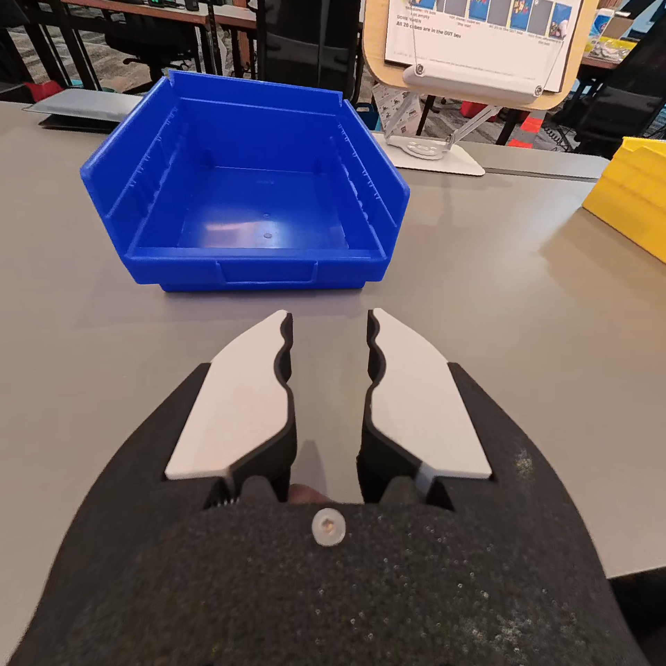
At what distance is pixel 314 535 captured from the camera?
49mm

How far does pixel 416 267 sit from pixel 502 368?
141 millimetres

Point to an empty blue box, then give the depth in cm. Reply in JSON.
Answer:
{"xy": [151, 180], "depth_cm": 24.9}

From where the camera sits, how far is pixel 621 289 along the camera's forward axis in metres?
0.344

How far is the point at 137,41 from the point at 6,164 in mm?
2534

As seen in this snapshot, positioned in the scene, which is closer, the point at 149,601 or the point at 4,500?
the point at 149,601

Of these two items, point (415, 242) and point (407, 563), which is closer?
point (407, 563)

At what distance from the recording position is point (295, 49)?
4.369 feet

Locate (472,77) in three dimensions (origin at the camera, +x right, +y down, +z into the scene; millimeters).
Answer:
(197, -359, 393)

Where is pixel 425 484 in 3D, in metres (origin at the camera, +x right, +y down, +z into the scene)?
(0.021, 0.034, 0.063)

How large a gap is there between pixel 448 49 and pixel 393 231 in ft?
1.209

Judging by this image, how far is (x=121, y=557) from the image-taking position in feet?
0.159

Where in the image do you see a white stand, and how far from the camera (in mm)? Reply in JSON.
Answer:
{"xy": [436, 153], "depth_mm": 545}

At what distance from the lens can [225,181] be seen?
38.9 cm

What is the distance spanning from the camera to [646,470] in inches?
7.88

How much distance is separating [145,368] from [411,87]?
1.639 feet

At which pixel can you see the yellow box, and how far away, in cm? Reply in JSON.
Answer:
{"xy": [634, 202], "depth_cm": 42.3}

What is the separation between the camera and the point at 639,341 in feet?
0.944

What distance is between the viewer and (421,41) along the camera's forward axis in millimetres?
381

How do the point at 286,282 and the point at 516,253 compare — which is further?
the point at 516,253
